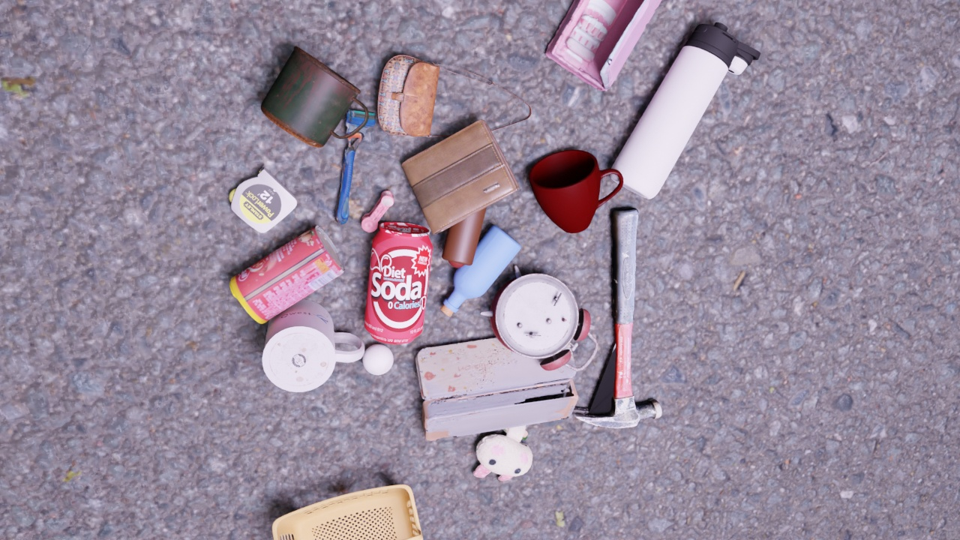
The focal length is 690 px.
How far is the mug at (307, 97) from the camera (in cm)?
77.1
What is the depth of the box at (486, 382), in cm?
95.4
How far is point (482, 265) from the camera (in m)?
0.870
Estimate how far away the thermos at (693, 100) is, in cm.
88.7
